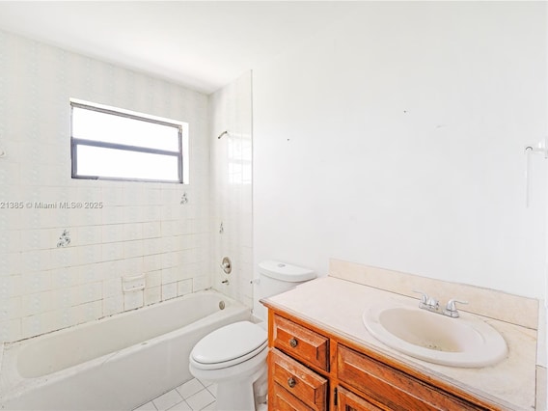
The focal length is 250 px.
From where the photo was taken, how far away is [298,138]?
1830mm

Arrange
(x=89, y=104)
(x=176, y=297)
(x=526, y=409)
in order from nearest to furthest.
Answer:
(x=526, y=409) → (x=89, y=104) → (x=176, y=297)

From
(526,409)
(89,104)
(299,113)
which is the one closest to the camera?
(526,409)

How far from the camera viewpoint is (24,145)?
1.91m

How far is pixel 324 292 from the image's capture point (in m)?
1.33

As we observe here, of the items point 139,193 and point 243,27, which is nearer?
point 243,27

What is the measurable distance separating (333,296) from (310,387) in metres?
0.40

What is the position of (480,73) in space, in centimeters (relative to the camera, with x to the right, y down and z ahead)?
(88, -56, 103)

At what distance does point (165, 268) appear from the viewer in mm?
2544

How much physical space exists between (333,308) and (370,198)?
0.64 m

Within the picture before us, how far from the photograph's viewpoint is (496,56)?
1.00 m

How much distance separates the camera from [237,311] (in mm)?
2255

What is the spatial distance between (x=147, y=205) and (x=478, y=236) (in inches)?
98.6

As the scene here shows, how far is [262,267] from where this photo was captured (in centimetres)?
180

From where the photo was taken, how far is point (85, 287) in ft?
7.01

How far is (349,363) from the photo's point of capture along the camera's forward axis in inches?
35.6

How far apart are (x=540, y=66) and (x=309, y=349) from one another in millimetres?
1411

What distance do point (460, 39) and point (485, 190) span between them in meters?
0.69

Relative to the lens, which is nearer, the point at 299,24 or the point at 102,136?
the point at 299,24

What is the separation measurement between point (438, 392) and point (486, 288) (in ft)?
1.86

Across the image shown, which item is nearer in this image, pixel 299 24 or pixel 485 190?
pixel 485 190

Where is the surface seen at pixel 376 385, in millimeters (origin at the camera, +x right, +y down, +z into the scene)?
(344, 598, 823)

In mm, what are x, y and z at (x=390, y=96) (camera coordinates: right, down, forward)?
(629, -583, 1329)
